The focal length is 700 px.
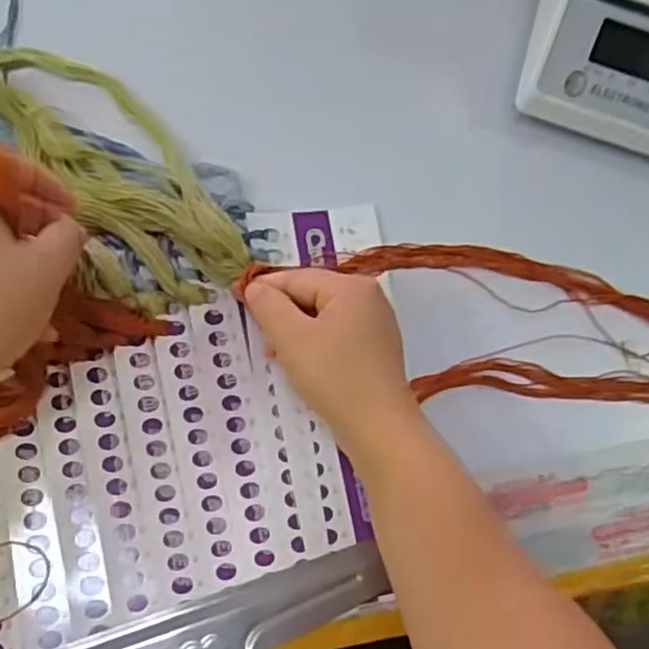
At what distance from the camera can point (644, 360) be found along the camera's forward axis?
47.0 cm

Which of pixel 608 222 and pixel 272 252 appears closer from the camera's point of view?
pixel 272 252

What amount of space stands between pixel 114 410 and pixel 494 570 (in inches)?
9.02

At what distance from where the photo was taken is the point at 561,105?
494 mm

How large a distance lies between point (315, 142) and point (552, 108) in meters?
0.15

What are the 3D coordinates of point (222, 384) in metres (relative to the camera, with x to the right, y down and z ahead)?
(-0.062, 0.038, 0.417)

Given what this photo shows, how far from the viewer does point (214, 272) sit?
43.2 centimetres

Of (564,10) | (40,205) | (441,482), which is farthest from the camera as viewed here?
(564,10)

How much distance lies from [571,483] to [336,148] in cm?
27.3

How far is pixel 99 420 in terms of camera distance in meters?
0.40

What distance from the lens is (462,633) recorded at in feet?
1.03

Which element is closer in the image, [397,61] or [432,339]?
[432,339]

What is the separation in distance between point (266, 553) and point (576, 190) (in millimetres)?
323

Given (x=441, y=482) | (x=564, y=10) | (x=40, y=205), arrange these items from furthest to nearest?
(x=564, y=10)
(x=40, y=205)
(x=441, y=482)

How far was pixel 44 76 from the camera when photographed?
0.46 m

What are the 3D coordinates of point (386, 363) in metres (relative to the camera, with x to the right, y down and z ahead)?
(0.031, 0.022, 0.360)

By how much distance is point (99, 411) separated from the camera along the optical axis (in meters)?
0.40

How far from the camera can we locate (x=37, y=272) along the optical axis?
33.1 centimetres

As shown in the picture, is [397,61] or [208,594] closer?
[208,594]

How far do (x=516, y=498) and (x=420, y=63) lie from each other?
0.981 feet

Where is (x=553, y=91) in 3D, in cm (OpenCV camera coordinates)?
(14.3, -14.2, 49.2)

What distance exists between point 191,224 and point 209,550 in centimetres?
19.2

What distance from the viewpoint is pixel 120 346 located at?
409 millimetres
